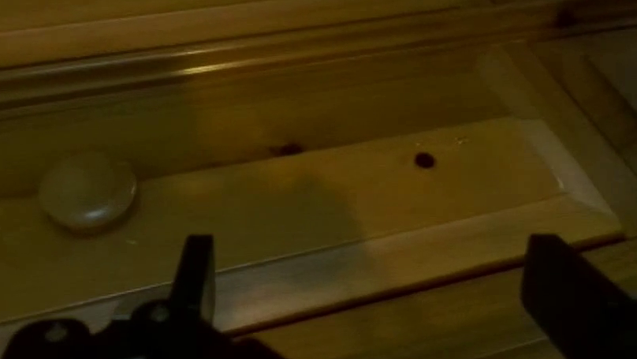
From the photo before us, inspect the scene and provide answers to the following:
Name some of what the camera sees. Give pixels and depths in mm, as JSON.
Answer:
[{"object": "closed top drawer", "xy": [243, 215], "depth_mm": 285}]

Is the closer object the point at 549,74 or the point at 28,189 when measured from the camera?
the point at 28,189

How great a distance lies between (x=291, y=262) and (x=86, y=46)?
185 mm

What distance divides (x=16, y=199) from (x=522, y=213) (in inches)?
10.09

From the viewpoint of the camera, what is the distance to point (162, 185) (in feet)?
0.946

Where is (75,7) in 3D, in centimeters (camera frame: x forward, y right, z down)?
(35.6, -15.5, -11.0)

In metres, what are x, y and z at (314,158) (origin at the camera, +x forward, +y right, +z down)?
(0.315, -0.002, -0.012)

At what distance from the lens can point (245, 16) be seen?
376 millimetres

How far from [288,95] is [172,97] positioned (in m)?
0.069

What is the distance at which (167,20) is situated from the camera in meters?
0.362

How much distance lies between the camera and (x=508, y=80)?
0.383 meters

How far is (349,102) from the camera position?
13.77 inches

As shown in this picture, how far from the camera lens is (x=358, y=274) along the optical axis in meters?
0.275

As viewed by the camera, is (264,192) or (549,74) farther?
(549,74)

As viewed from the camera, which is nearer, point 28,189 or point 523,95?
point 28,189

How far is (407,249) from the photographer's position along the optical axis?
11.32 inches

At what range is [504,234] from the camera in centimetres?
30.3

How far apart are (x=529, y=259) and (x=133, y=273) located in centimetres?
17.0
